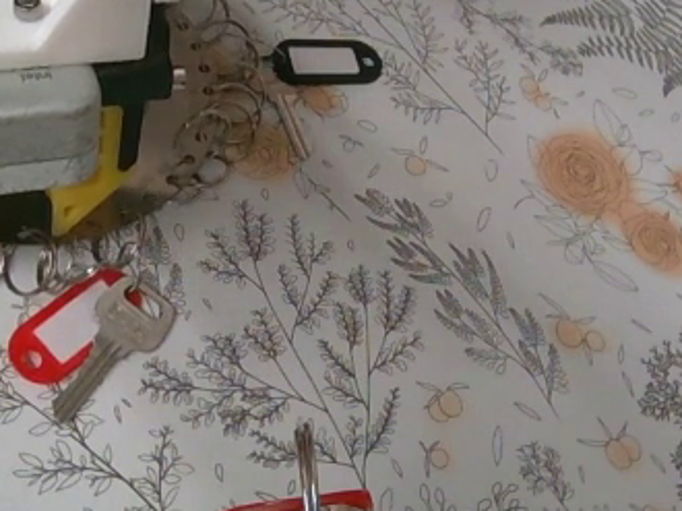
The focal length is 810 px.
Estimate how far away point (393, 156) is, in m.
0.330
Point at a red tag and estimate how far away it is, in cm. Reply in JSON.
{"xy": [50, 344], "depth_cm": 26.4}
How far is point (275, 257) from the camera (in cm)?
29.7
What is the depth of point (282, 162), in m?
0.316
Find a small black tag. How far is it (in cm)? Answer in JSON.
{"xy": [302, 61], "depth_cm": 34.0}
